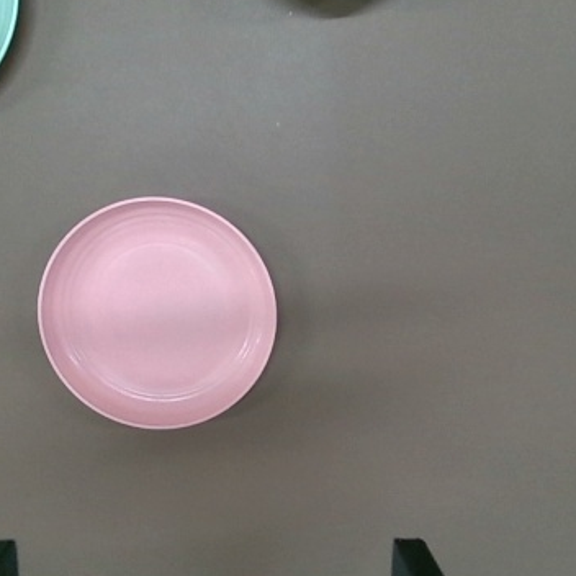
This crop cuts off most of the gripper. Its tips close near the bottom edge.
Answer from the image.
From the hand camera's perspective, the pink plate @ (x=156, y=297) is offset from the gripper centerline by 4.2 centimetres up.
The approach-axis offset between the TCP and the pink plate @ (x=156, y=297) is 38.8 centimetres.
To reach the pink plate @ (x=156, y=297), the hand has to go left.
